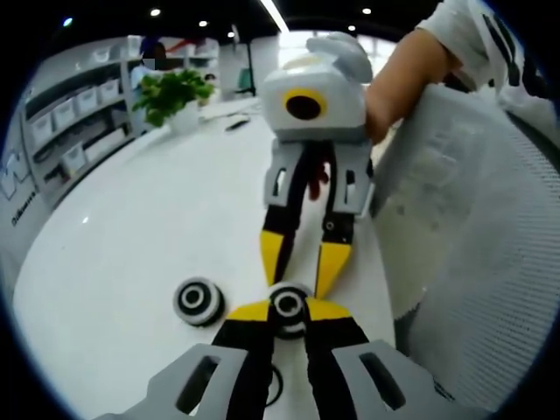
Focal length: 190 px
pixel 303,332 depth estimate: 11.0 centimeters
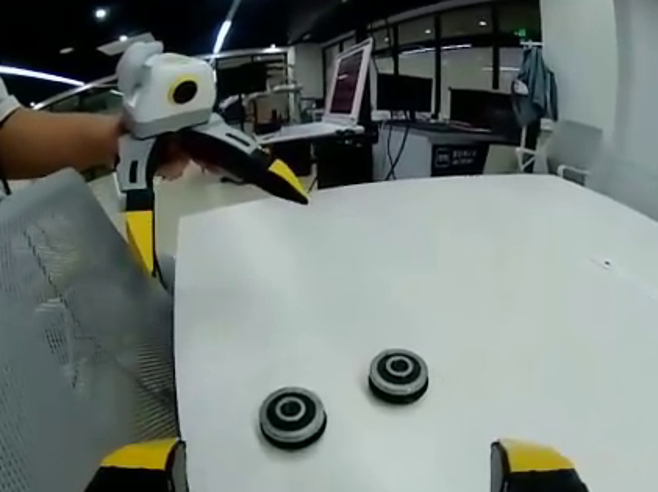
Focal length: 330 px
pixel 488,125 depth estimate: 231.3 centimeters
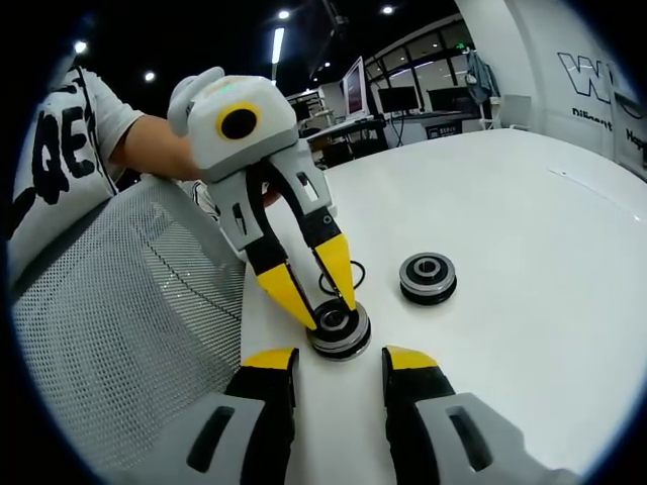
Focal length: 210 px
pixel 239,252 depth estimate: 13.5 centimeters
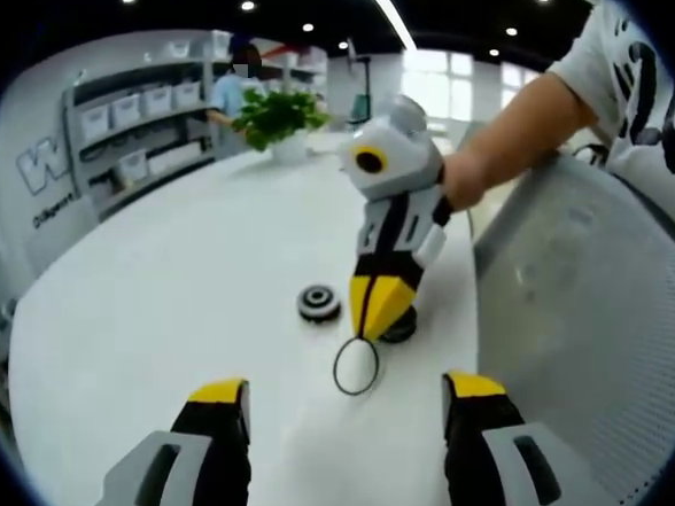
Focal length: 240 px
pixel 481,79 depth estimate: 311.9 centimeters
